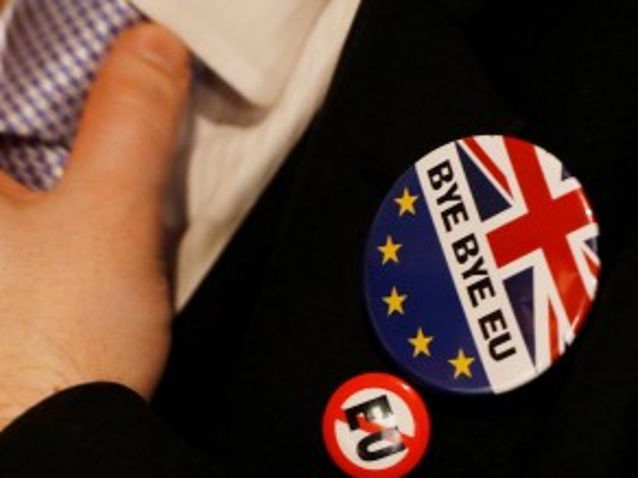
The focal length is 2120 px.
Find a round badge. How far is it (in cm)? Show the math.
Pixel: (481, 265)
Edge pixels: (442, 389), (521, 140)
Size in pixels = sqrt((521 - 442)^2 + (389 - 140)^2) = 261 px
Real size: about 5.8 cm
Depth = focal length * real size / size in pixels = 2120 * 5.8 / 261 = 47.1 cm
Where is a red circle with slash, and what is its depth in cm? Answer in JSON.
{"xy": [376, 428], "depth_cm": 48.0}
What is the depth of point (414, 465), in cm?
47.7
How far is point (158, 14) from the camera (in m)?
0.51
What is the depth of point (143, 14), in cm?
51.8
